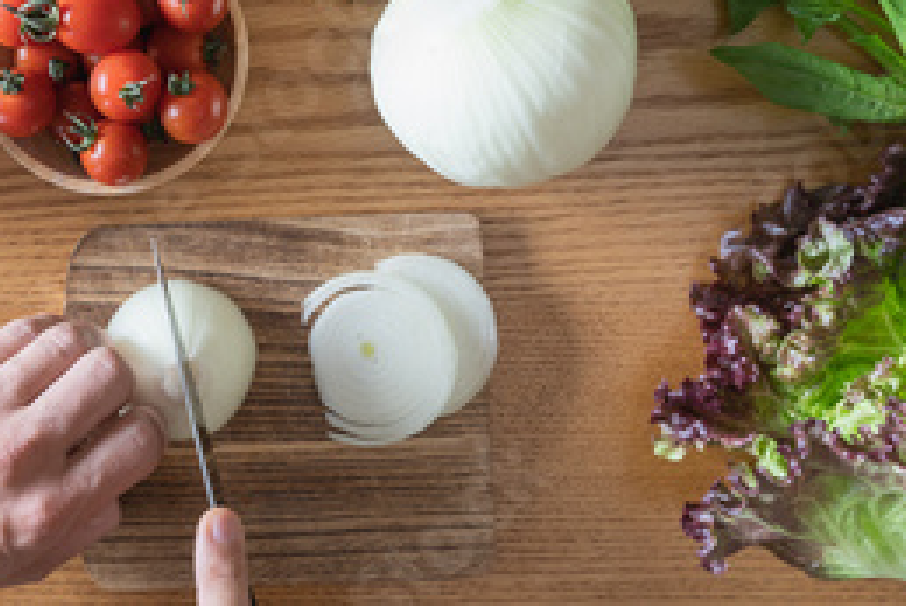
Give me the range from the camera to the peeled white onion at x=505, y=61. A rough figure will do.
70 cm
Camera distance of the wooden bowl at x=159, y=152? A rough figure will do.
76 cm
